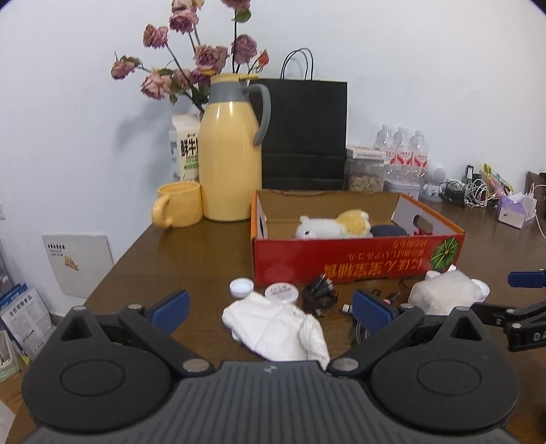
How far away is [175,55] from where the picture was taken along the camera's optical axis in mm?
604

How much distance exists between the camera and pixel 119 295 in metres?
0.30

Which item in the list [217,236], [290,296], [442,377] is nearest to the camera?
[442,377]

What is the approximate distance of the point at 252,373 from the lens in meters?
0.06

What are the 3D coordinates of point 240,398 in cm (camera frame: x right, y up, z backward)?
(-0.7, -3.8, -4.7)

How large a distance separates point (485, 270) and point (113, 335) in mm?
513

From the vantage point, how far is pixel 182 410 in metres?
0.04

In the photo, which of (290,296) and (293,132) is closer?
(290,296)

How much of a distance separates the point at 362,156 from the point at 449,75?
54.9cm

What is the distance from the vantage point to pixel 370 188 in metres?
0.65

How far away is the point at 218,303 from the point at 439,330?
10.41 inches

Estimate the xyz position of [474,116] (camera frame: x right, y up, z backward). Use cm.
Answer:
(77.0, 42.5, -66.8)

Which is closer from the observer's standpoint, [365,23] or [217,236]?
[217,236]

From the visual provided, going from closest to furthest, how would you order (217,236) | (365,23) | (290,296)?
(290,296) < (217,236) < (365,23)

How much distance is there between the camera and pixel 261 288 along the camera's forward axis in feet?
1.06

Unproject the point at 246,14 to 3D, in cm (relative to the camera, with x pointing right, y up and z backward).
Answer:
(-5.0, 42.9, -37.4)

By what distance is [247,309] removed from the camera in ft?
0.83

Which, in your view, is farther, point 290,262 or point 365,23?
point 365,23

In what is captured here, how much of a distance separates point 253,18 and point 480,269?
85.1 cm

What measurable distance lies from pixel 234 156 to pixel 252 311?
33.2 centimetres

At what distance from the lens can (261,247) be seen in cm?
29.7

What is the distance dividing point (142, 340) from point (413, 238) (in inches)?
12.94

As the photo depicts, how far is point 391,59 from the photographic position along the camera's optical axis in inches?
24.13
